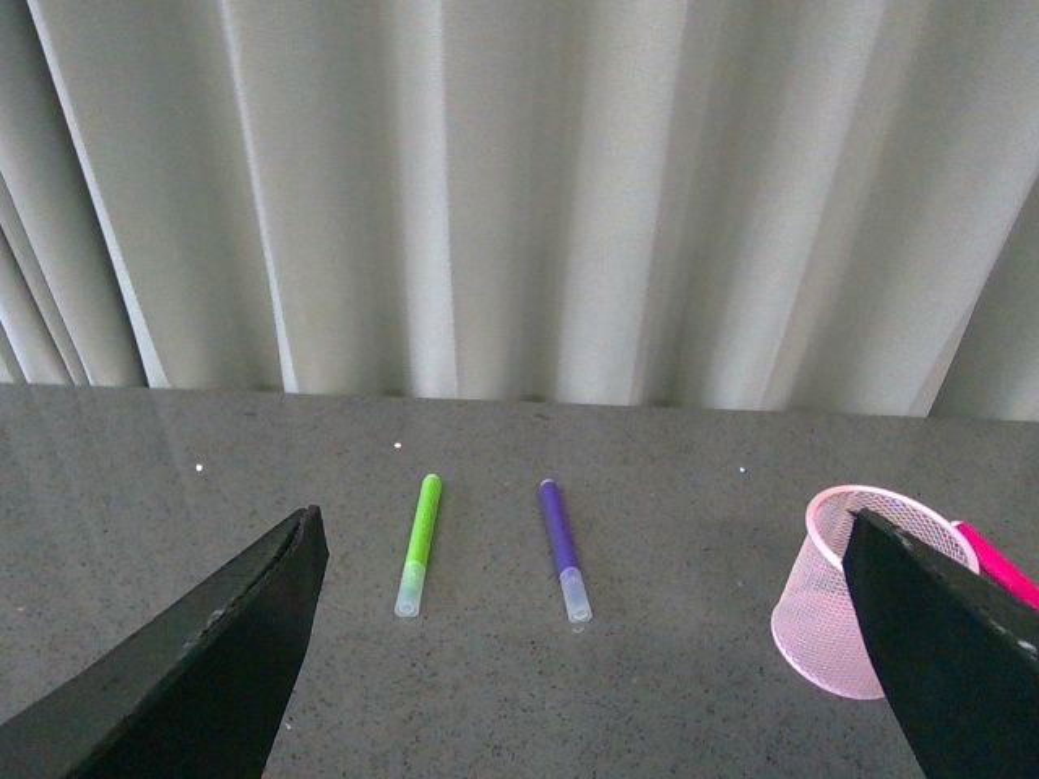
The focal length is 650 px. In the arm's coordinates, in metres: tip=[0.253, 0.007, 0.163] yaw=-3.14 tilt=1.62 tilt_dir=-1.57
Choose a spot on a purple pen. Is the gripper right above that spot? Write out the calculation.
Purple pen: pixel (578, 609)
Spot straight below the gripper: below the picture
Offset right in the picture ≈ 0.038 m
Offset up in the picture ≈ 0.240 m
Picture right, in the arm's axes = (cos(yaw), sin(yaw)) = (cos(-3.14), sin(-3.14)) = (-1.000, -0.002)
Picture up, in the arm's axes = (-sin(yaw), cos(yaw)) = (0.002, -1.000)
Move = offset right * picture right + offset up * picture up = 0.038 * (-1.000, -0.002) + 0.240 * (0.002, -1.000) = (-0.038, -0.240) m
Goal = tip + move = (0.253, 0.007) + (-0.038, -0.240) = (0.215, -0.233) m
Length of the move = sqrt((-0.038)^2 + (-0.240)^2) = 0.243 m
Lined up (within 0.02 m)? 0.243 >= 0.02, so no
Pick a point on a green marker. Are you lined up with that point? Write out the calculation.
Green marker: pixel (409, 596)
Spot straight below the gripper: below the picture
Offset right in the picture ≈ -0.076 m
Offset up in the picture ≈ 0.244 m
Picture right, in the arm's axes = (cos(yaw), sin(yaw)) = (cos(-3.14), sin(-3.14)) = (-1.000, -0.002)
Picture up, in the arm's axes = (-sin(yaw), cos(yaw)) = (0.002, -1.000)
Move = offset right * picture right + offset up * picture up = -0.076 * (-1.000, -0.002) + 0.244 * (0.002, -1.000) = (0.076, -0.244) m
Goal = tip + move = (0.253, 0.007) + (0.076, -0.244) = (0.329, -0.237) m
Length of the move = sqrt(0.076^2 + (-0.244)^2) = 0.256 m
Lined up (within 0.02 m)? 0.256 >= 0.02, so no
